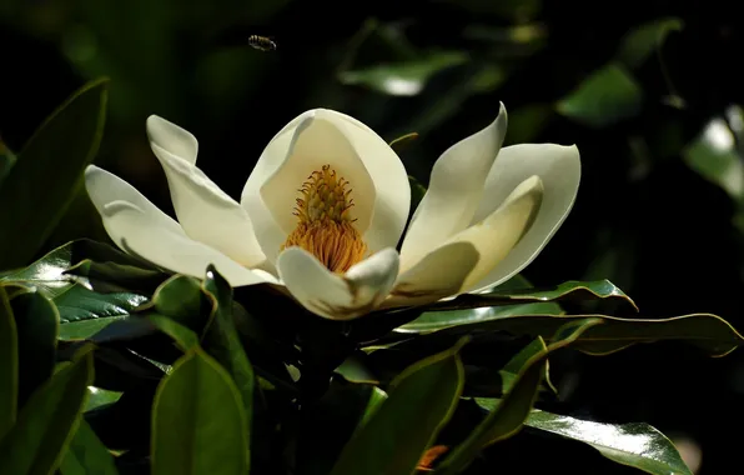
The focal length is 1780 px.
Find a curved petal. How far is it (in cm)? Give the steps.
Pixel: (157, 233)
Edge pixels: (85, 185), (275, 280)
Span in pixels = sqrt((275 - 85)^2 + (280 - 185)^2) = 212 px
Real span: about 8.7 cm
Depth = focal length * real span / span in pixels = 1780 * 8.7 / 212 = 73.0 cm
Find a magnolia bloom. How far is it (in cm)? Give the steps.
Pixel: (347, 214)
Edge pixels: (104, 218), (568, 210)
Span in pixels = sqrt((568 - 104)^2 + (218 - 210)^2) = 464 px
Real span: about 20.7 cm
Depth = focal length * real span / span in pixels = 1780 * 20.7 / 464 = 79.4 cm
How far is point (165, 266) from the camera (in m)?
0.735
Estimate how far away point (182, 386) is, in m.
0.643
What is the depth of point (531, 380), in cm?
66.7
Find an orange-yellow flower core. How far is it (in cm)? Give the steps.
Pixel: (327, 221)
Edge pixels: (316, 170), (338, 271)
Span in pixels = sqrt((338 - 316)^2 + (271 - 170)^2) = 103 px
Real span: about 4.9 cm
Depth = focal length * real span / span in pixels = 1780 * 4.9 / 103 = 84.7 cm
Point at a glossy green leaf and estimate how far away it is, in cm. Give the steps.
Pixel: (508, 304)
Edge pixels: (398, 329), (618, 289)
Span in pixels = sqrt((618 - 398)^2 + (329 - 289)^2) = 224 px
Real span: about 10.0 cm
Depth = focal length * real span / span in pixels = 1780 * 10.0 / 224 = 79.5 cm
